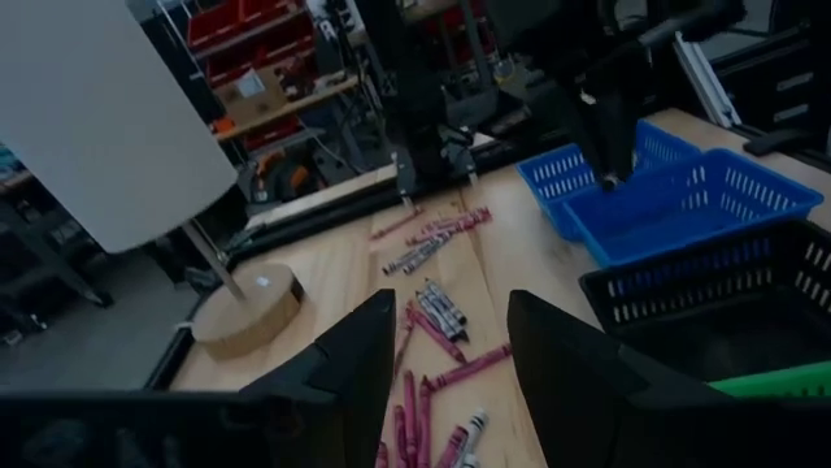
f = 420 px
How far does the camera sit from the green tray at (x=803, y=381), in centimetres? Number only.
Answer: 20.8
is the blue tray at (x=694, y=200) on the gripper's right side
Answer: yes
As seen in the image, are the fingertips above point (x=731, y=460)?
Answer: yes
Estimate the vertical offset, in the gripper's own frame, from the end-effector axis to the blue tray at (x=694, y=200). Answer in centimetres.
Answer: down by 4.9
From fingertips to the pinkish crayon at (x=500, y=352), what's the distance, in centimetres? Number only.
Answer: 25.8
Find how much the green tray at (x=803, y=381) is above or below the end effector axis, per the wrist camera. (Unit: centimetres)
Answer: down by 8.3
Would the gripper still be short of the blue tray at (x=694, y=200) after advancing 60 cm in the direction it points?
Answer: no
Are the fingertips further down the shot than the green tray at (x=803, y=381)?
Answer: no
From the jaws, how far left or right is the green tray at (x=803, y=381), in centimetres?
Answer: right by 18.1
